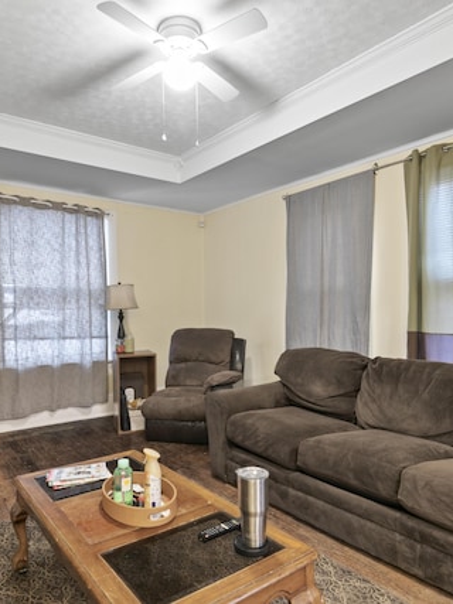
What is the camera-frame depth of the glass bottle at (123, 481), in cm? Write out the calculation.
Edges: (124, 457), (124, 504)
True span across the view ≈ 18.4 cm
Apparent span = 504 - 457 = 47 px
Focal length ≈ 430 px
Depth = focal length · true span / apparent span = 430 · 18.4 / 47 = 168.3 cm
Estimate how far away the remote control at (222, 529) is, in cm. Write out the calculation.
Edges: (198, 538), (240, 522)
True span across the view ≈ 16.0 cm
Apparent span = √((240 - 198)² + (538 - 522)²) = 45 px
Depth = focal length · true span / apparent span = 430 · 16.0 / 45 = 152.9 cm
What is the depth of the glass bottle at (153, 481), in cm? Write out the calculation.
Edges: (151, 448), (154, 508)
True span across the view ≈ 22.8 cm
Apparent span = √((154 - 151)² + (508 - 448)²) = 60 px
Depth = focal length · true span / apparent span = 430 · 22.8 / 60 = 163.4 cm
